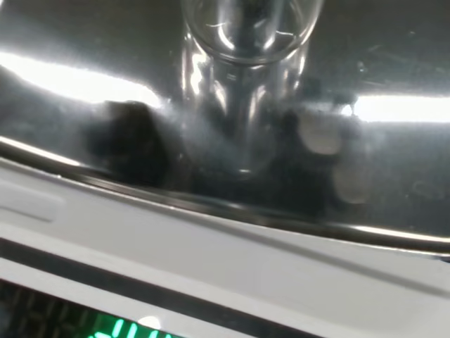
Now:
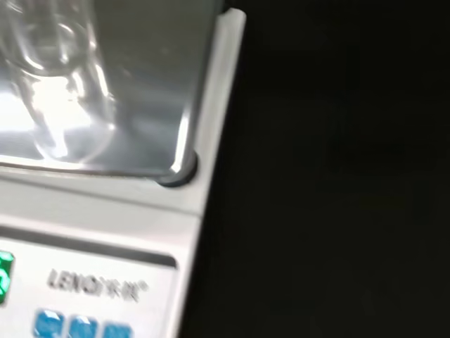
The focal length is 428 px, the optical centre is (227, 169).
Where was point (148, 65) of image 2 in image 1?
[396, 61]
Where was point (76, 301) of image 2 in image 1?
out of view
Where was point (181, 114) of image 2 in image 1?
out of view
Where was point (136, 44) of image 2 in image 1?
[374, 28]
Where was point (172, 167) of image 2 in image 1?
out of view
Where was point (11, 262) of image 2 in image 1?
out of view
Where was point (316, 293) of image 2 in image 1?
out of view
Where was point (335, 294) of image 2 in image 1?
out of view
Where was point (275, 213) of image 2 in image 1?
out of view
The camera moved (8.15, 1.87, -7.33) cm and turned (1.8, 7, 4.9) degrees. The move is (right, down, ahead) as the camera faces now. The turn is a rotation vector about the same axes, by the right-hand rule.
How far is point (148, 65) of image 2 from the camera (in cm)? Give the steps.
Match in image 1: (396, 61)
Lens distortion: small
Corrected for the turn = (396, 61) rotated by (-1.8, -7, -4.9) degrees = (328, 68)
Disparity in x = 328 - 148 = 180 px
Pixels from centre = 328 - 227 = 101 px
Depth = (focal length * move right - pixels from centre * move ahead) / disparity = (428 * 8.15 - 101 * (-7.33)) / 180 = (3488.2 - (-740.33)) / 180 = 4228.53 / 180 = 23.5 cm
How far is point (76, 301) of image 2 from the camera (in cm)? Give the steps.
Match in image 1: out of view, so can't triangulate
Depth by eye: about 20.2 cm
